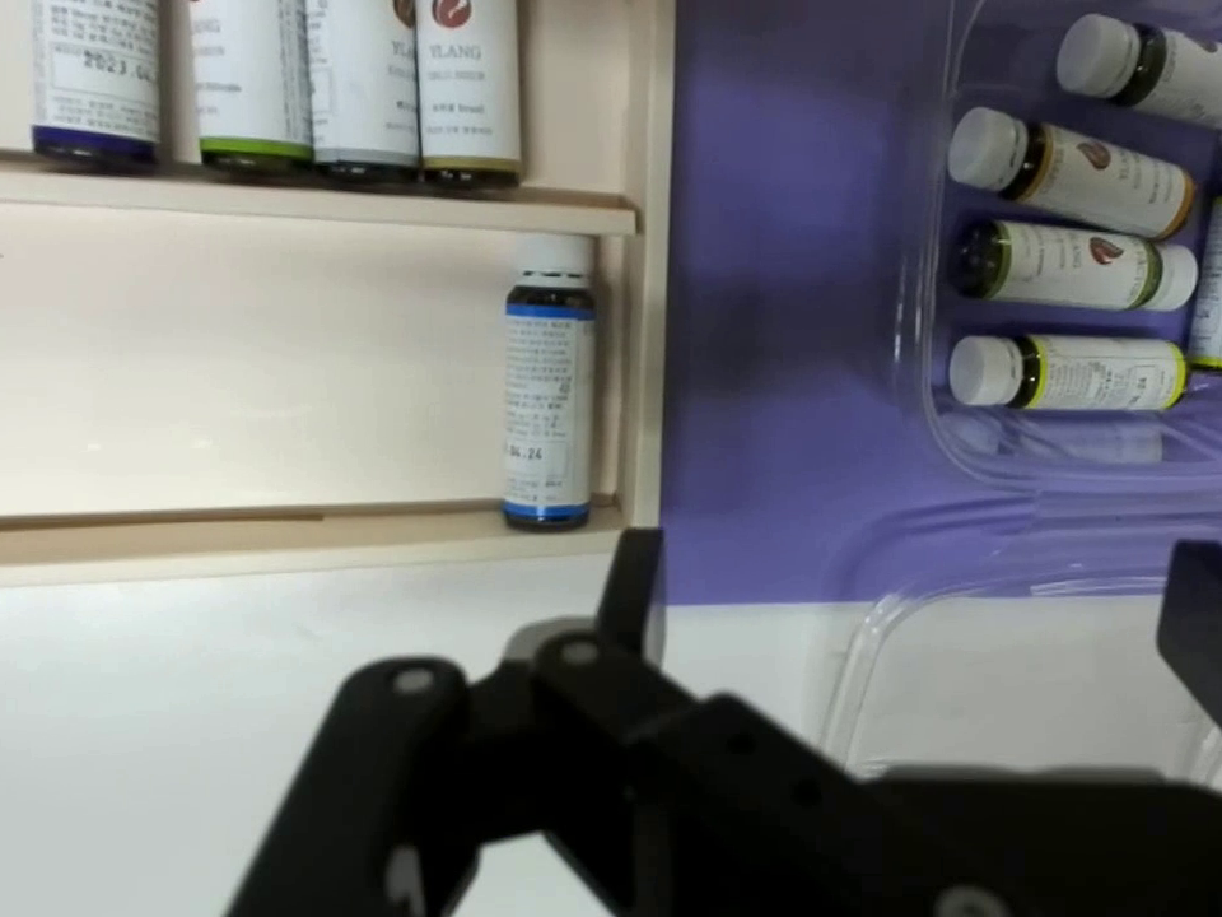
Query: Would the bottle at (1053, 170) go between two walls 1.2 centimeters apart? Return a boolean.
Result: False
